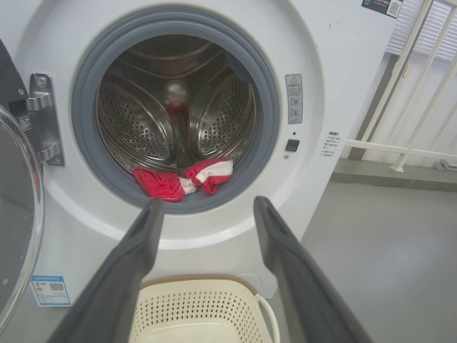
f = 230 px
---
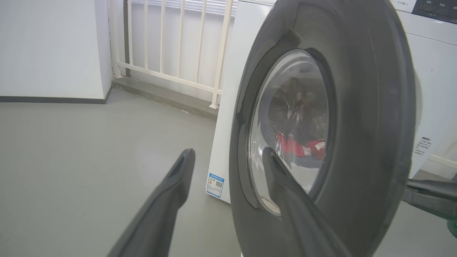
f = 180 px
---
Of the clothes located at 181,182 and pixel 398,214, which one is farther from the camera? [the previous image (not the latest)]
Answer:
Pixel 398,214
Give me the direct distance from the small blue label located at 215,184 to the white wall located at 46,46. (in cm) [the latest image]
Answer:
153.5 cm
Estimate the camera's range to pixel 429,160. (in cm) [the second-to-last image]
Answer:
170.3 cm
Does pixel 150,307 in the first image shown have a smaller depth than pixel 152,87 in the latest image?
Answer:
Yes
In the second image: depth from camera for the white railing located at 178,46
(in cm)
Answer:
137.4 cm
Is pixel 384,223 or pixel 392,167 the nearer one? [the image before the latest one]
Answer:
Pixel 384,223
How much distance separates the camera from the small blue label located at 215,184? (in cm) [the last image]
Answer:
71.2 cm
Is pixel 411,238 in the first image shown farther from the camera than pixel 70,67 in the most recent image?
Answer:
No
